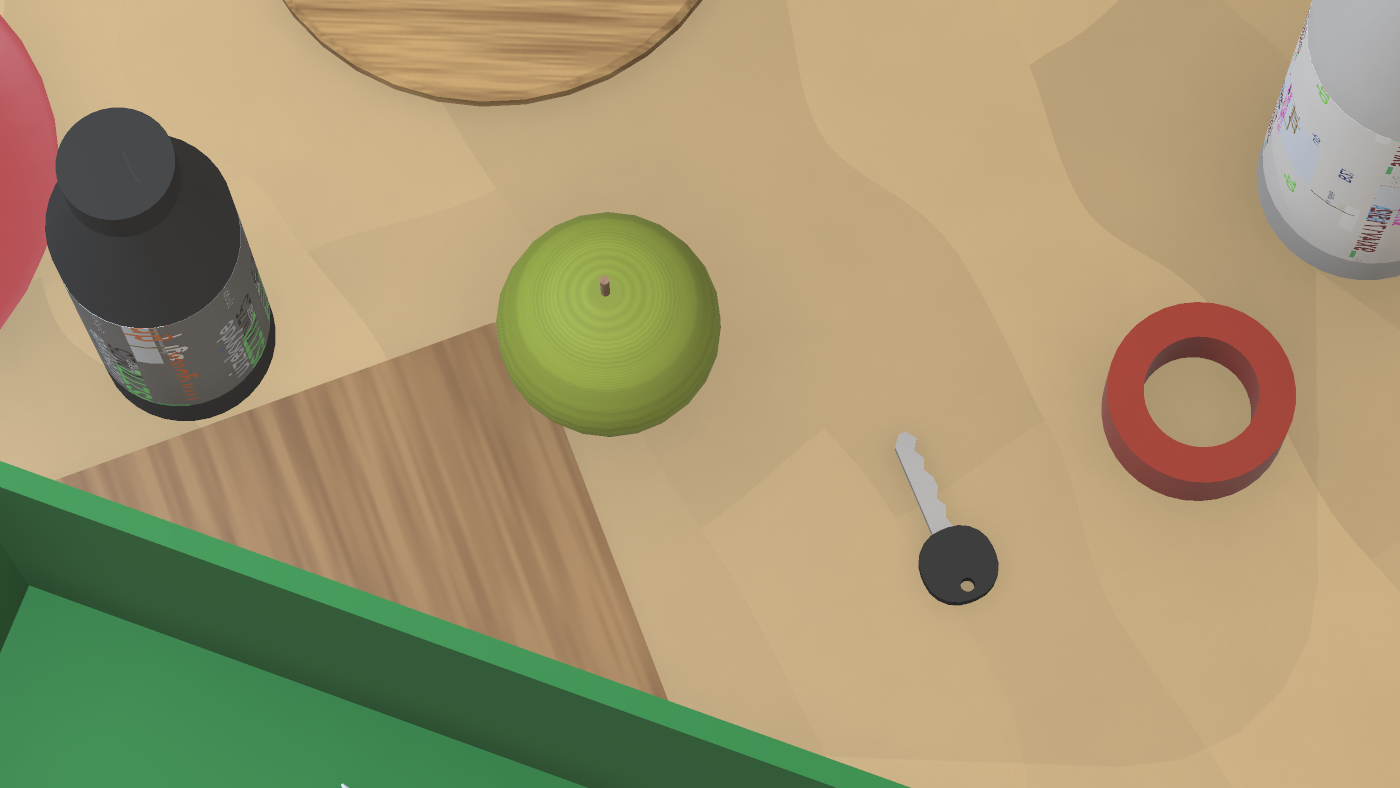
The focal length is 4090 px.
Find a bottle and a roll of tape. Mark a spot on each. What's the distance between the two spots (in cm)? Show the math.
Bottle: pixel (158, 267), depth ~ 104.7 cm
Roll of tape: pixel (1219, 345), depth ~ 114.1 cm
Offset in the image plane ~ 28.4 cm
Depth offset = 114.1 - 104.7 = 9.4 cm
Distance = sqrt(offset in the image plane**2 + depth offset**2) = sqrt(28.4**2 + 9.4**2) = 29.9 cm
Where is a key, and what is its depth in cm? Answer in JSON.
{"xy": [946, 541], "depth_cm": 113.7}
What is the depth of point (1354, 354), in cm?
115.6
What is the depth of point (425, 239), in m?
1.168
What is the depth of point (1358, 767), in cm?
112.1
